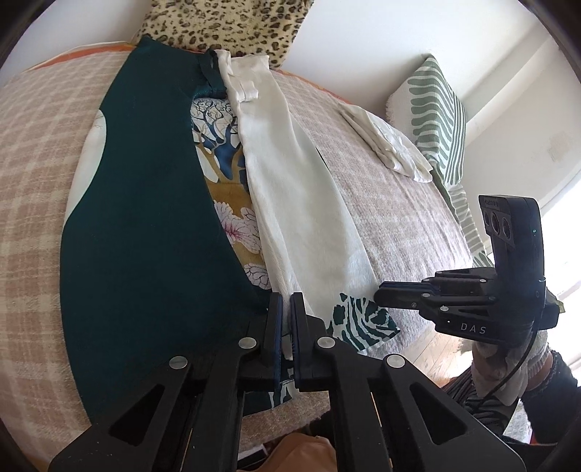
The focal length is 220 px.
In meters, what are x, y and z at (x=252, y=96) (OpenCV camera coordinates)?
(-0.045, -0.189, 0.246)

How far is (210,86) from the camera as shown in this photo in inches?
8.69

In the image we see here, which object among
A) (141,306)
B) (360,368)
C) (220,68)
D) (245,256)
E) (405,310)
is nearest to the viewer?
(360,368)

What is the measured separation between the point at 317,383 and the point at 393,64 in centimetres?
96.2

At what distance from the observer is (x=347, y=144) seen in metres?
0.338

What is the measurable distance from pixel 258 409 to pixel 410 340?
16.9cm

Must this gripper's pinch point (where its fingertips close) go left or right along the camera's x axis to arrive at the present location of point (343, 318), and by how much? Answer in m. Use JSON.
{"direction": "right", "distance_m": 0.041}

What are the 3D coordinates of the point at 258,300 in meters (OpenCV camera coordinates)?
(-0.017, 0.035, 0.130)

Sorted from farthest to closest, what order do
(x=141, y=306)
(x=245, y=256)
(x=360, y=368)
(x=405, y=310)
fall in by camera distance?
1. (x=405, y=310)
2. (x=245, y=256)
3. (x=141, y=306)
4. (x=360, y=368)

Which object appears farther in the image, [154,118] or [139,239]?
[154,118]

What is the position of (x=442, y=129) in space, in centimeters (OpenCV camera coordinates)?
(62.5, -44.9, 65.2)

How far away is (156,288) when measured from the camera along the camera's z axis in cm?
9.7

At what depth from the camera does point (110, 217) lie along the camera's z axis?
9.3 cm

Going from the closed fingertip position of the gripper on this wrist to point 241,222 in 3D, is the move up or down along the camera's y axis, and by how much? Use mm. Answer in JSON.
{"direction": "up", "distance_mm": 48}

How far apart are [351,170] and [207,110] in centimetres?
20.2

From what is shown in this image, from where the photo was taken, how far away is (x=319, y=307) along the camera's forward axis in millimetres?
146

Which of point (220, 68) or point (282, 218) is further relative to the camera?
point (220, 68)

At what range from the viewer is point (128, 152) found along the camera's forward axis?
11.8 cm

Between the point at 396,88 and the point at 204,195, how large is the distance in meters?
0.950

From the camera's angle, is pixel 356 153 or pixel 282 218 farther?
pixel 356 153

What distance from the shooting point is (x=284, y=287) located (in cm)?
13.0

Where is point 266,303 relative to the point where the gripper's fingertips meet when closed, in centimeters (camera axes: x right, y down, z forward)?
(-1.2, 0.3, 0.1)

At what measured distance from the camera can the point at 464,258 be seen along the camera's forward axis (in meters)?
0.463

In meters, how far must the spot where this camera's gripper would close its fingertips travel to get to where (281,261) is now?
0.024

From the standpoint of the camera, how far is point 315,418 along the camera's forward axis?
113 millimetres

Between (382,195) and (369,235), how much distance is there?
0.108 m

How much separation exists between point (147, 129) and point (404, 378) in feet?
0.705
